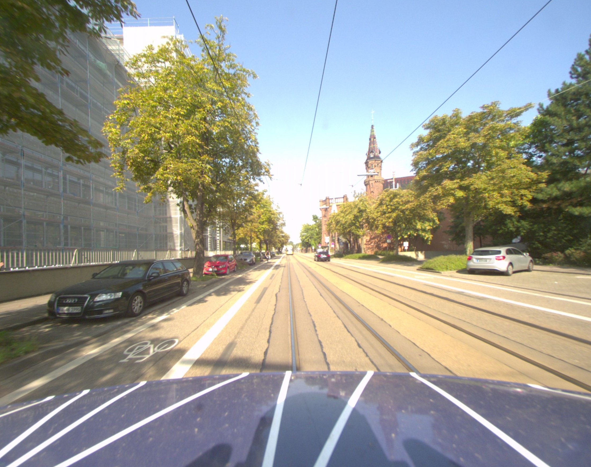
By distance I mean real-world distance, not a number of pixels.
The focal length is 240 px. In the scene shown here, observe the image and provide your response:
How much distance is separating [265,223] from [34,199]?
1082 inches

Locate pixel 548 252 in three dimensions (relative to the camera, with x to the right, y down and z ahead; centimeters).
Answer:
(1650, 131, 1621)

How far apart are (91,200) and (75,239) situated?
3645mm

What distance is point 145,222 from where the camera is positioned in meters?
27.2

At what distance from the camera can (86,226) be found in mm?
19354

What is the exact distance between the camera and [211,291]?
1045 cm

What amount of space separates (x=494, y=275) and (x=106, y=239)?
29.0m

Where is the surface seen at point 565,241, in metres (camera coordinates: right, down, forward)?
(16.92, 0.57, 15.70)

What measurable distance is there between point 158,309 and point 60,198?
16.8m

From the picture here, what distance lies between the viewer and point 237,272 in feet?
63.3

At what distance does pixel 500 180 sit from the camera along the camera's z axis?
13653 millimetres

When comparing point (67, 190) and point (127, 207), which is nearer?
point (67, 190)

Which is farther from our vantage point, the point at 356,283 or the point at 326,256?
the point at 326,256

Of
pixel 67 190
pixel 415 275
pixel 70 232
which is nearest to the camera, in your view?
pixel 415 275

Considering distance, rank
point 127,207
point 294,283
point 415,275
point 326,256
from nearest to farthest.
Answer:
point 294,283
point 415,275
point 127,207
point 326,256

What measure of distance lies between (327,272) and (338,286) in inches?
269

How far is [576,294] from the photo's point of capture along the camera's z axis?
8007 millimetres

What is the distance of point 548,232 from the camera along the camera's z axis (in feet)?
52.5

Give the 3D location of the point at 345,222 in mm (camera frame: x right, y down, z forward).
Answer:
(7957, -1614, 39583)

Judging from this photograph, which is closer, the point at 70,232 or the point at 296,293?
the point at 296,293

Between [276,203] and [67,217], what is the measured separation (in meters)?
31.6

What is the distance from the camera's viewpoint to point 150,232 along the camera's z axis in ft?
99.5

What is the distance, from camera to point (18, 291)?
24.7 feet
